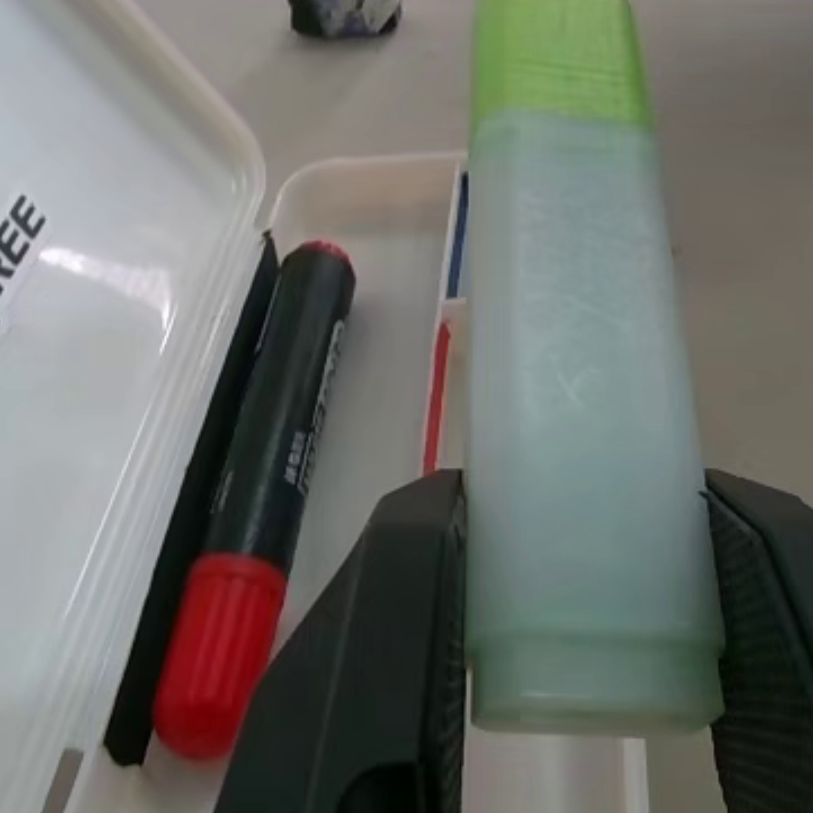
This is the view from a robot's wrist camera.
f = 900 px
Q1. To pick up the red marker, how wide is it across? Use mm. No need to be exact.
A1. 18 mm

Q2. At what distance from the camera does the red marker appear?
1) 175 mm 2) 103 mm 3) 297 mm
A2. 1

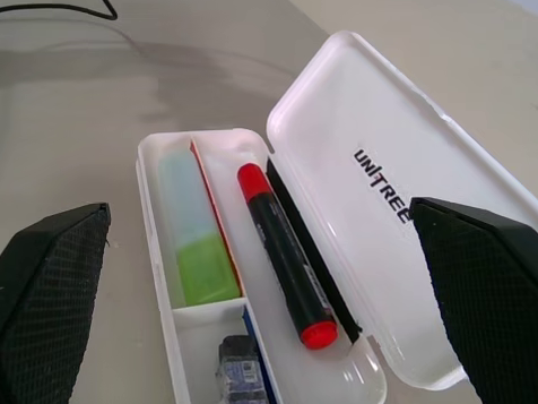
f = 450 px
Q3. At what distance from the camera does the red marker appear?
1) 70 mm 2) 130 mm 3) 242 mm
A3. 3

